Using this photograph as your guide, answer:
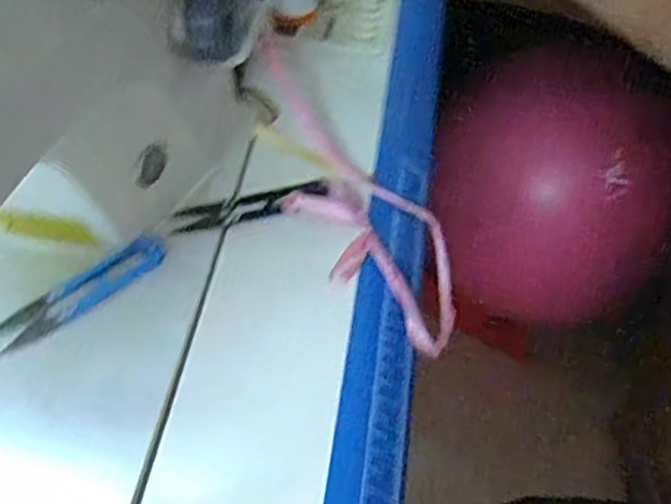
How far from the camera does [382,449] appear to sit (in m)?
0.349

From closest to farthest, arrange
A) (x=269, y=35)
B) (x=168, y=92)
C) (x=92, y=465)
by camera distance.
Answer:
(x=92, y=465) < (x=168, y=92) < (x=269, y=35)

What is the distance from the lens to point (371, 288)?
0.397 meters

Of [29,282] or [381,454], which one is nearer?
[381,454]

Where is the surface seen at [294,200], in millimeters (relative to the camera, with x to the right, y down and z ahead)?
(-26, -33, 425)

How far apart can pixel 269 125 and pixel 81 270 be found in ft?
0.544

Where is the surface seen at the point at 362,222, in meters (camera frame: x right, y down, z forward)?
(0.018, -0.019, 0.417)

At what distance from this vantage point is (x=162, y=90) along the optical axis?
37.0cm

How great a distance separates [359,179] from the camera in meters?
0.441

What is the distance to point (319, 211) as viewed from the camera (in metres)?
0.419

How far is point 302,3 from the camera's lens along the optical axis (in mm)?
526

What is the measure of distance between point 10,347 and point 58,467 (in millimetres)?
74

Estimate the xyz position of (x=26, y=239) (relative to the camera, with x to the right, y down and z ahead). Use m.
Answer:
(-0.184, -0.007, 0.406)

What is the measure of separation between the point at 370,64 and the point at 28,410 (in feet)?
1.151

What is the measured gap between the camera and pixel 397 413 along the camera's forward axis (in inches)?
14.31

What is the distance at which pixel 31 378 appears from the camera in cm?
35.6

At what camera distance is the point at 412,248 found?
0.423 metres

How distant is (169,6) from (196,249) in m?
0.142

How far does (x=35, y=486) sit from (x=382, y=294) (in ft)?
0.676

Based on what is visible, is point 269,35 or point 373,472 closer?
point 373,472

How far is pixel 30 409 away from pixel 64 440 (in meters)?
0.025

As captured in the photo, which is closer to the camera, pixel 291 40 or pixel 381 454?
pixel 381 454

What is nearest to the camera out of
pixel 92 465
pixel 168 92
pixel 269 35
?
pixel 92 465
